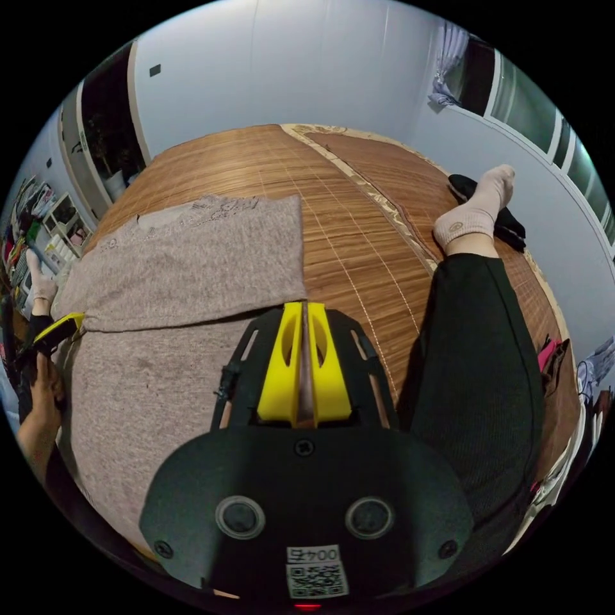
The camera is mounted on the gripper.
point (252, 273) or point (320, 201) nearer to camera point (252, 273)
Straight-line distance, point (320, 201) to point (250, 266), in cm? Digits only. 18.6
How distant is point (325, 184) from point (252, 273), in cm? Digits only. 26.9
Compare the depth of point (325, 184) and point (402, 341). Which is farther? point (325, 184)
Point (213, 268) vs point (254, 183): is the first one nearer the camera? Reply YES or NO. YES.
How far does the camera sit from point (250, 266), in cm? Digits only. 20.6
